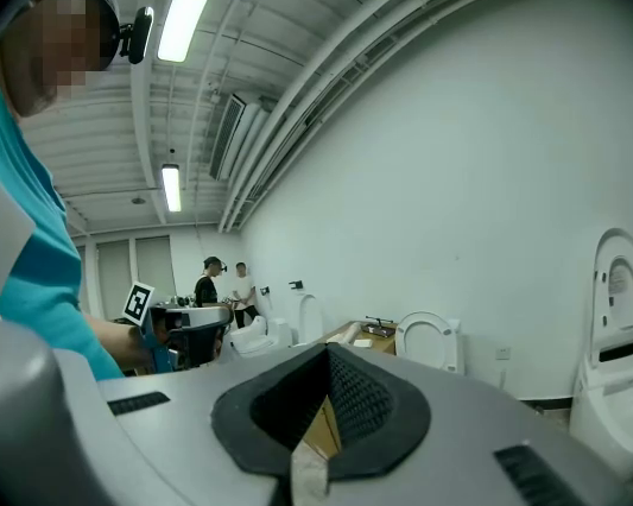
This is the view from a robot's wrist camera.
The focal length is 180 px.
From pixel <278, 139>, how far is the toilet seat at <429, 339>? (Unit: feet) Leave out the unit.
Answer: 6.8
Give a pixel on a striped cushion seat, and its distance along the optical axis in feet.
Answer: not in the image
